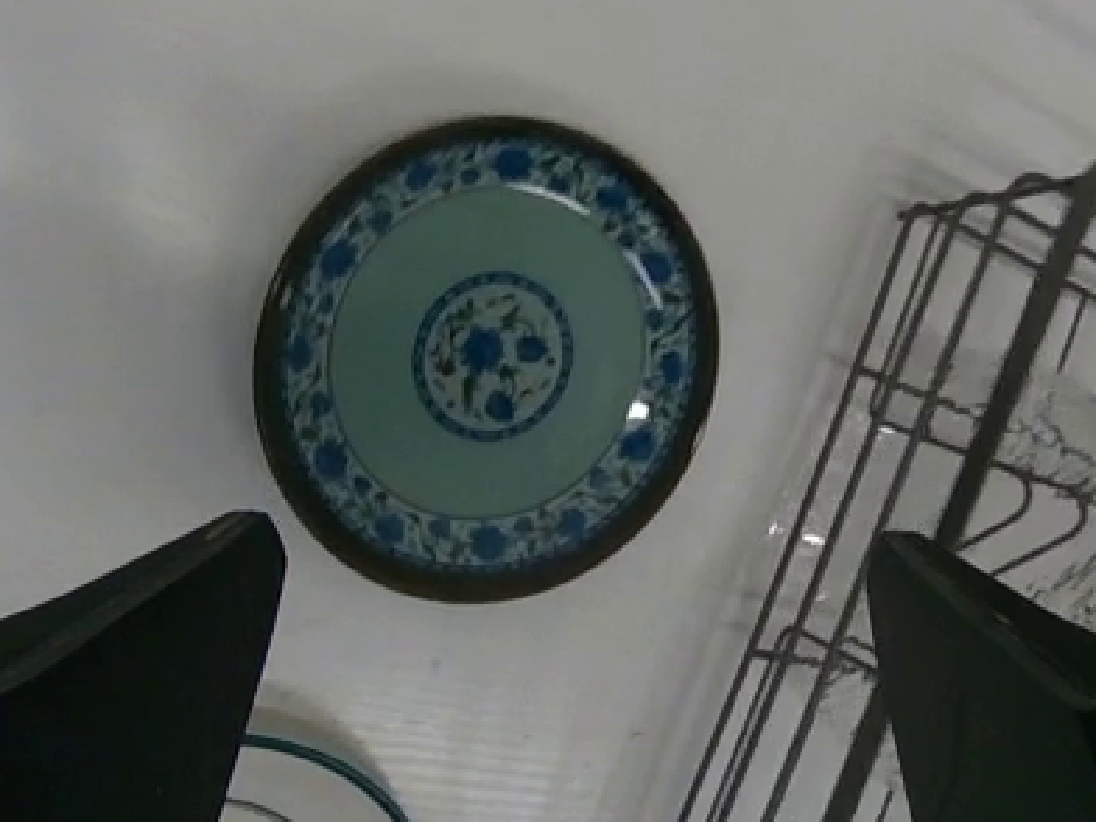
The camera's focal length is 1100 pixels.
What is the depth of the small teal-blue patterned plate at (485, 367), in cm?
33.5
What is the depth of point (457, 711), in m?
0.373
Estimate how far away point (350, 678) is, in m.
0.352
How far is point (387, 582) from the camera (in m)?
0.333
